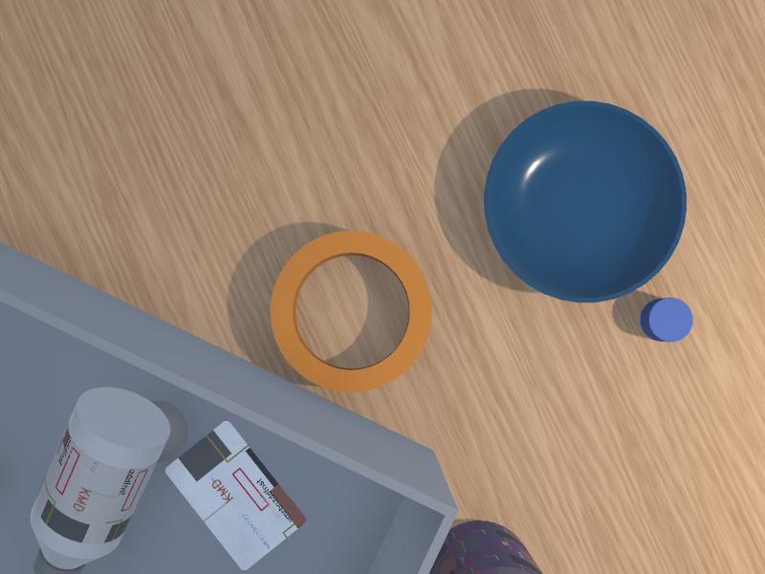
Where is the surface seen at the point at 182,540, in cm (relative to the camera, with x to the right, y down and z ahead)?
(-13.2, 16.8, 66.0)

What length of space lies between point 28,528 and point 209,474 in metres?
0.125

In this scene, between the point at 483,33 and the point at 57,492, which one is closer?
the point at 57,492

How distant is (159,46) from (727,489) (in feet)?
1.586

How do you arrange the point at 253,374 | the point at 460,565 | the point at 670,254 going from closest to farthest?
the point at 460,565 < the point at 253,374 < the point at 670,254

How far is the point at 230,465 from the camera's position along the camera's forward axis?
66.1 cm

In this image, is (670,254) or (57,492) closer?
(57,492)

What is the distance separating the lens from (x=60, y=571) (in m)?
0.616

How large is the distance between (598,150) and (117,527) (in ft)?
1.281

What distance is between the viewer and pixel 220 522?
66.0cm

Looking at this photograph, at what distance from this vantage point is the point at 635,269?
25.69 inches

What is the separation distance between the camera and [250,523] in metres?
0.660

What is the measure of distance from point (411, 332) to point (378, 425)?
0.066 meters

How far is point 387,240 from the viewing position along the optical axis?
64.7 cm

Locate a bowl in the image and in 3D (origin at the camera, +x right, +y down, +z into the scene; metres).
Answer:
(585, 201), at (0.136, -0.057, 0.668)

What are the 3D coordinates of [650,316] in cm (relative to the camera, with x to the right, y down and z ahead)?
(17.4, 1.9, 64.7)

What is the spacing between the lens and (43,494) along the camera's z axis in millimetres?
594

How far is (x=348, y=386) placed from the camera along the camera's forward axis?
25.32 inches
